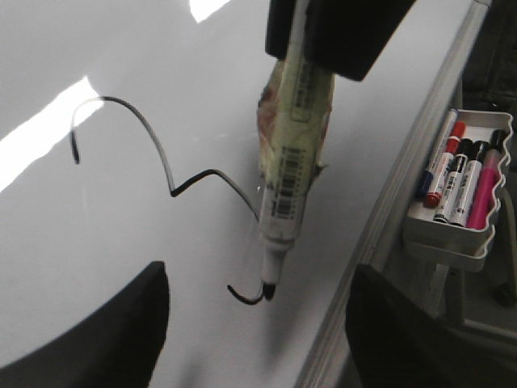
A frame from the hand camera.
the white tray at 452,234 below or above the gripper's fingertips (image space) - Above
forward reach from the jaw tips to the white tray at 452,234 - 267 mm
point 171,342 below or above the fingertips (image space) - Below
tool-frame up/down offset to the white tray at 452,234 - 128 mm down
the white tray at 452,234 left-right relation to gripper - Right
